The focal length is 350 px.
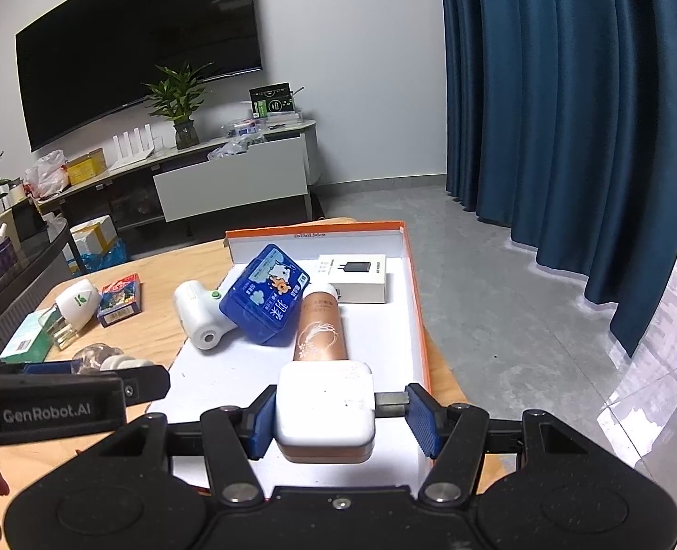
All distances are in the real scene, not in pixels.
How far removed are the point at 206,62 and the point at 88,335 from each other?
4.824 feet

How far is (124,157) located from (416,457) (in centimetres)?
185.5

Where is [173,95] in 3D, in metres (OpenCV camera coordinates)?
(-0.701, -0.790, 1.225)

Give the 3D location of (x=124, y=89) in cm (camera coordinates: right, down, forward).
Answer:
(-103.6, -94.2, 128.1)

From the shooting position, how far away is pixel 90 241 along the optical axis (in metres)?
1.13

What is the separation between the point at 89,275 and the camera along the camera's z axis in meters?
0.50

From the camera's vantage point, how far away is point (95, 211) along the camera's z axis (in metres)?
1.31

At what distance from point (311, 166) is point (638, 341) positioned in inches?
51.78

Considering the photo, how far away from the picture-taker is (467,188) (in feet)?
4.93

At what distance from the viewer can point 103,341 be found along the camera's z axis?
340 mm

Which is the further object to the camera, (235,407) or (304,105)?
(304,105)

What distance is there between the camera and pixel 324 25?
1.34 m

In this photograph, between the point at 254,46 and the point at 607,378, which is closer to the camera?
the point at 607,378

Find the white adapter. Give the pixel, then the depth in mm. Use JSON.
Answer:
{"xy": [324, 408], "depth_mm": 116}

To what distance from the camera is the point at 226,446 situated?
0.07 m

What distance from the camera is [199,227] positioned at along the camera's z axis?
1.64 meters

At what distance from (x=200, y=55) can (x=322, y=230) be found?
1.45 meters

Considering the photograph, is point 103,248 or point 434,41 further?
point 434,41
